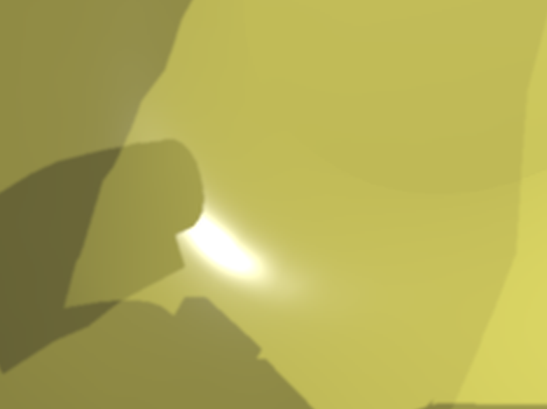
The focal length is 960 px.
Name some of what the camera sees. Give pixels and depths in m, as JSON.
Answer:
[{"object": "bowl", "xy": [295, 75], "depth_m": 0.154}]

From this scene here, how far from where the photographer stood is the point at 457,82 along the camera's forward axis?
6.22 inches

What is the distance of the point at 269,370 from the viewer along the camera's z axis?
6.47 inches

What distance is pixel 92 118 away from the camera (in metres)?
0.144

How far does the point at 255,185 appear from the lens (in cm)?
16.2

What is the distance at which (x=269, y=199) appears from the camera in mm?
163

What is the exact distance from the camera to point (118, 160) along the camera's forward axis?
0.487 feet
